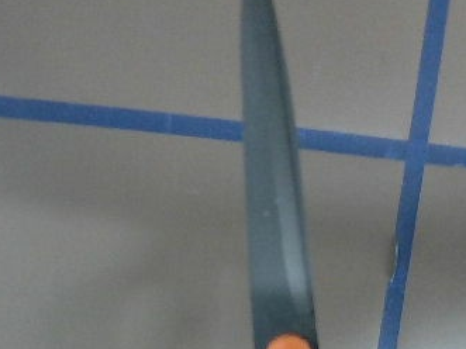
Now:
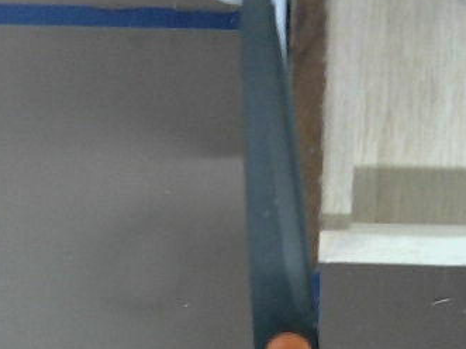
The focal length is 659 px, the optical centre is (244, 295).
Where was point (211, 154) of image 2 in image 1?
out of view
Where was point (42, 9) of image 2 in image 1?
out of view
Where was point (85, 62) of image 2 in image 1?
out of view
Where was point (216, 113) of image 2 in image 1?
out of view
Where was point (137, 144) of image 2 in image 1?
out of view
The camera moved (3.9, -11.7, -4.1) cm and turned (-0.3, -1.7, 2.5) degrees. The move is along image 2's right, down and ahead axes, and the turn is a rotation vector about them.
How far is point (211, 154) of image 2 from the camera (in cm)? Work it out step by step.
Same point in image 1: out of view, so can't triangulate
Depth ≈ 33.4 cm
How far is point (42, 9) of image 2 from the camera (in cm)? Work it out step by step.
Same point in image 1: out of view, so can't triangulate
Depth ≈ 31.8 cm
